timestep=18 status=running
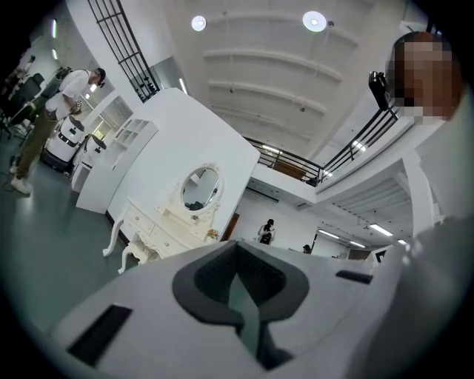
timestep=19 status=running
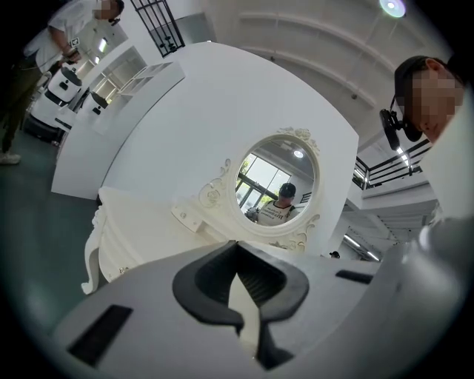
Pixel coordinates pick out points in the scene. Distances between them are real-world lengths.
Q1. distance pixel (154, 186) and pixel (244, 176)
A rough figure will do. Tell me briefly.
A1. Roughly 65 centimetres in a straight line.

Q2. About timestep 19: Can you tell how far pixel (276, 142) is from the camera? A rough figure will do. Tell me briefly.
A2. The camera is 68 centimetres from pixel (276, 142).

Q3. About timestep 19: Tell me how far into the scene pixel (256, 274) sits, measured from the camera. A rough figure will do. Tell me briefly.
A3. About 7 centimetres from the camera.

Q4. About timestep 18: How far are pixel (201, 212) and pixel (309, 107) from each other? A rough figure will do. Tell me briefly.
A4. Around 542 centimetres.

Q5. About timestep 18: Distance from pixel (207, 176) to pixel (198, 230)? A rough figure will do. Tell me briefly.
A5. That's roughly 69 centimetres.

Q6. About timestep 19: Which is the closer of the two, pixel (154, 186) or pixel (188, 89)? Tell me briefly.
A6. The nearer one is pixel (154, 186).

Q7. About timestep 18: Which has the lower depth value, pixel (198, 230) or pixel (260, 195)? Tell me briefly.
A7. The nearer one is pixel (198, 230).

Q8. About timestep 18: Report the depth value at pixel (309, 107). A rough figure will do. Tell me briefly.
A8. Estimated at 352 centimetres.

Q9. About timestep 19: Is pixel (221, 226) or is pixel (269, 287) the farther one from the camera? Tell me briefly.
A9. pixel (221, 226)

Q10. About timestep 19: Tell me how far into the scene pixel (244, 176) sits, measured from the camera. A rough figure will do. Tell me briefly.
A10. Roughly 66 centimetres from the viewpoint.

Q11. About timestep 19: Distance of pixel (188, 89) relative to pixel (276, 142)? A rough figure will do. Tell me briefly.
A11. I get 115 centimetres.

